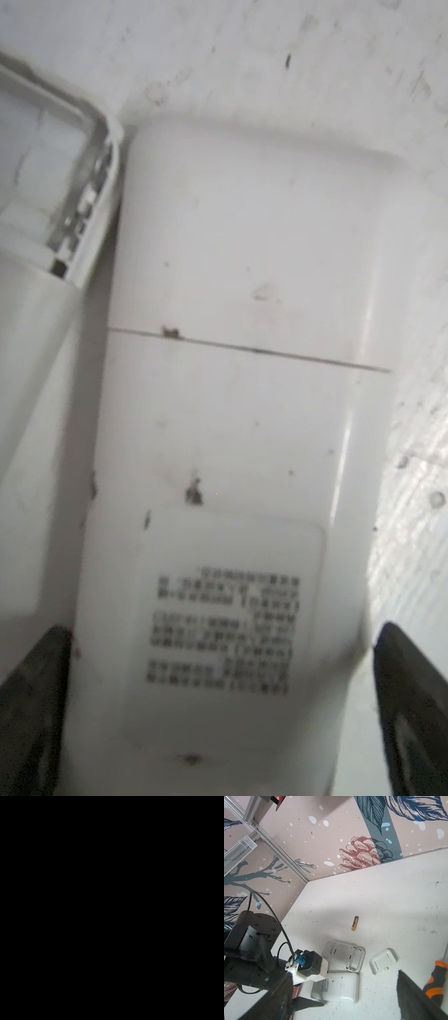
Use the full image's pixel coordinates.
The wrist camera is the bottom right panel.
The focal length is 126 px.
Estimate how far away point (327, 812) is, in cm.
46.4
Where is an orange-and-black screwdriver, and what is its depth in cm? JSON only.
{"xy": [437, 980], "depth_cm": 19.4}
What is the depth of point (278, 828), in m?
0.632
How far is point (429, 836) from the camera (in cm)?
37.9
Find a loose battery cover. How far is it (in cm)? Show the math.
Location: (383, 960)
Endpoints: (370, 968), (393, 955)
Span in pixels = √((393 − 370)² + (968 − 955)²) = 26 px
Real span ≈ 5.6 cm
Depth = focal length × real span ÷ span in pixels = 126 × 5.6 ÷ 26 = 27.1 cm
